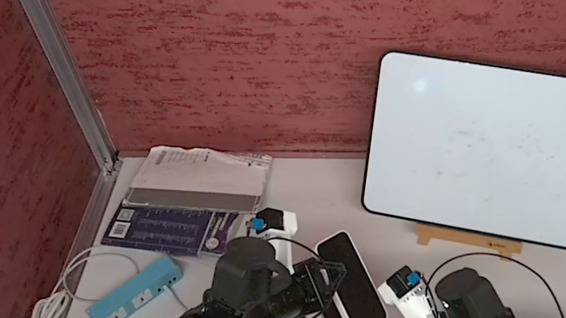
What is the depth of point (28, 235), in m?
0.99
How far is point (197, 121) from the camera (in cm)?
120.5
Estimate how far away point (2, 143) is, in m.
0.91
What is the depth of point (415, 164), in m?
1.03
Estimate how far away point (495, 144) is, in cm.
97.6
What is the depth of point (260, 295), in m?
0.66
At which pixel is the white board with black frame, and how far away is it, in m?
(535, 157), 0.969 m
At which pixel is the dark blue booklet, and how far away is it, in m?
(191, 230), 1.069 m
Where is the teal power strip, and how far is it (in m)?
(106, 312), 0.951 m
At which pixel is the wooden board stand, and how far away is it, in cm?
(507, 248), 103.2 cm
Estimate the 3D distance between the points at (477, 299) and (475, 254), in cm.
12.7
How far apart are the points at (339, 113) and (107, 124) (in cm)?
48.6
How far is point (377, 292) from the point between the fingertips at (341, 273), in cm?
6.3
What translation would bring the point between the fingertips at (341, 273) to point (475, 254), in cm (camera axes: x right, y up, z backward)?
18.2, 3.1, 4.5
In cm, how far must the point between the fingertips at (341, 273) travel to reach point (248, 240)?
19.6
